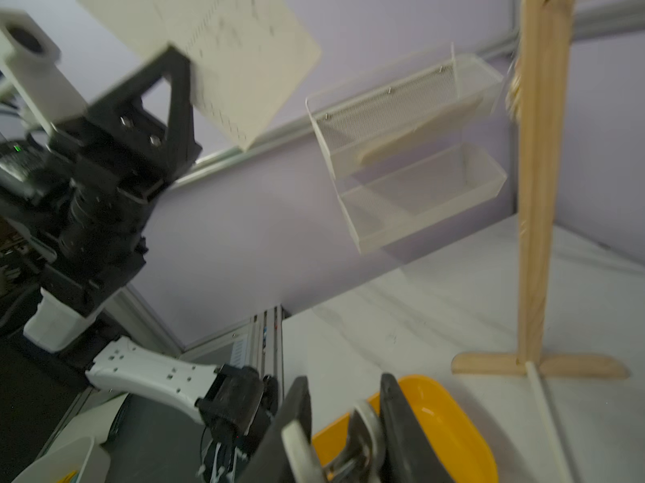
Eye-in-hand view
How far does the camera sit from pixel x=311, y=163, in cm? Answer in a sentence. Pixel x=311, y=163 sits about 59.8 cm away.
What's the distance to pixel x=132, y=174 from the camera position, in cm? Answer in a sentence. The depth is 22.1 cm.
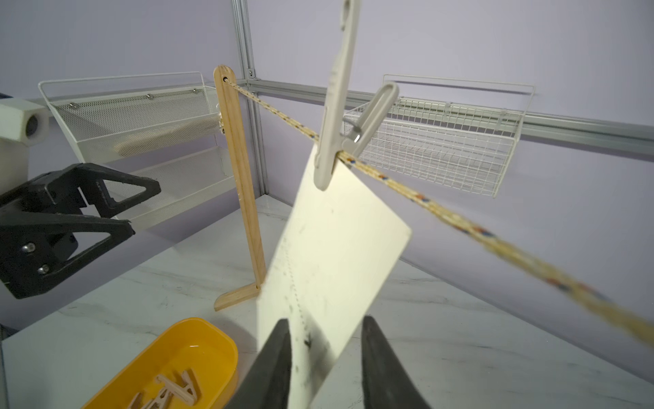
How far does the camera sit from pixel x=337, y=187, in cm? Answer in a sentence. Pixel x=337, y=187 sits about 11.8 cm away.
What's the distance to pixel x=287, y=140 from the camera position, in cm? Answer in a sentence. The depth is 78.6 cm.
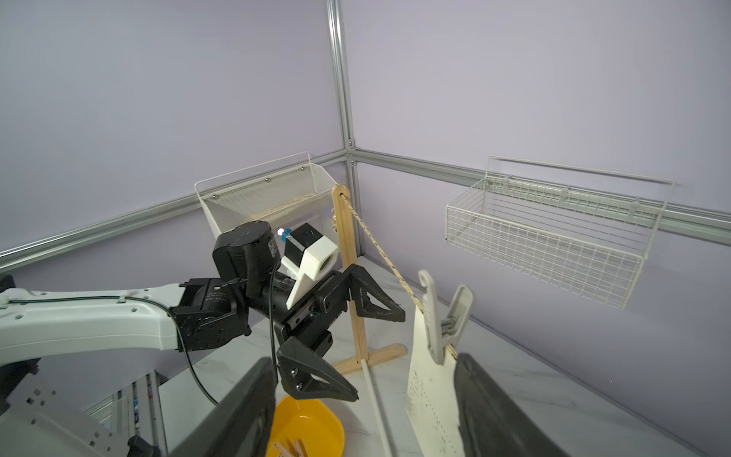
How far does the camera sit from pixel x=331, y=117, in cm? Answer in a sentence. Pixel x=331, y=117 sits about 82.8 cm away.
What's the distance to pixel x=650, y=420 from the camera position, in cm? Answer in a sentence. The depth is 50.0 cm.
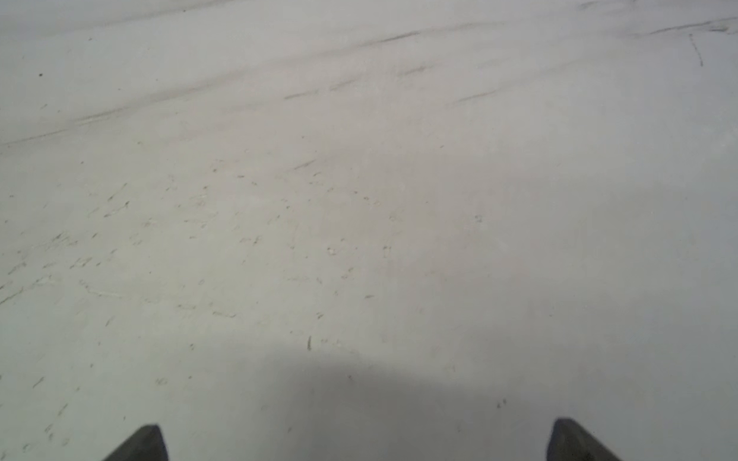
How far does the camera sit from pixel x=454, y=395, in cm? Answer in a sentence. Pixel x=454, y=395 sits about 15.3 cm away.
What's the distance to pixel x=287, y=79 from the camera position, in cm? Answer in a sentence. The depth is 24.4 cm.
